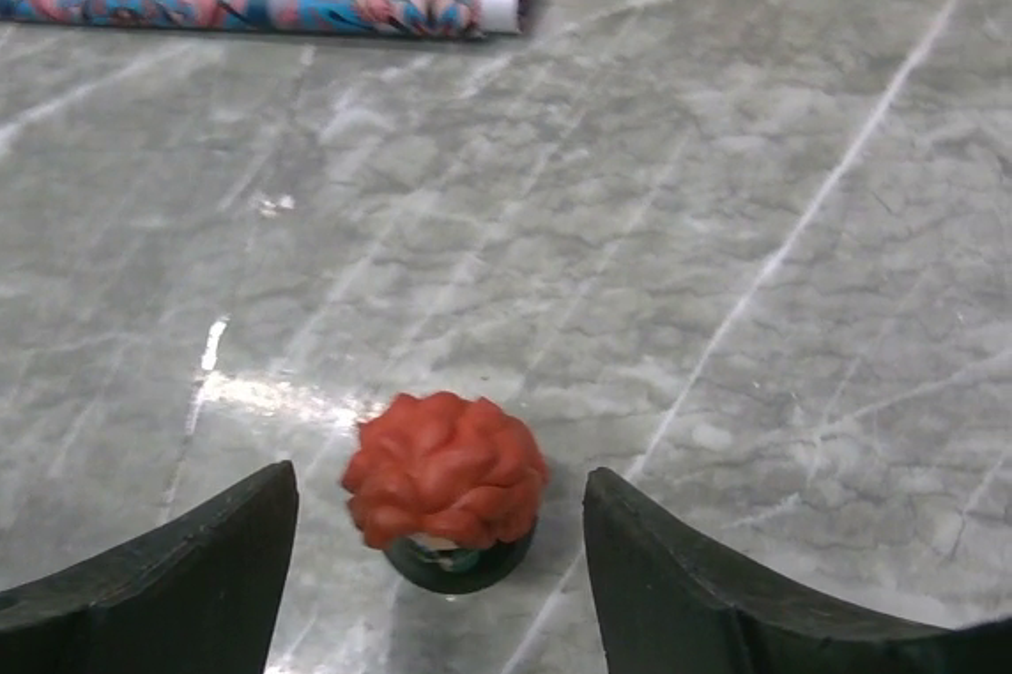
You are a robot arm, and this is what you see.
Q: Let's figure out how wide the red-haired figurine @ [446, 483] is. Use cm.
A: My estimate is 4.2 centimetres.
Q: In this picture, how far from the camera is the grey marble table @ [802, 191] (cm)?
A: Somewhere near 20.0 centimetres.
Q: Checking: how far is the red-haired figurine @ [446, 483] from my camera right now (cm)?
A: 14.1 centimetres or so.
